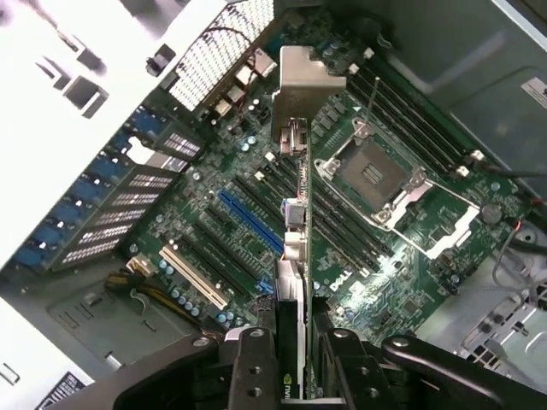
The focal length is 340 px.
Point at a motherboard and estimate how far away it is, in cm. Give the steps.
Position in the image: (408, 218)
Edges: (205, 110), (433, 312)
Span in pixels = √((433 − 205)² + (312 − 110)²) = 305 px
Physical span ≈ 30.2 cm
Distance = focal length × physical span ÷ span in pixels = 340 × 30.2 ÷ 305 = 33.7 cm
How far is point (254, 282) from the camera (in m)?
0.34
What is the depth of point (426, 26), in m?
0.26
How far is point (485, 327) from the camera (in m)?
0.35
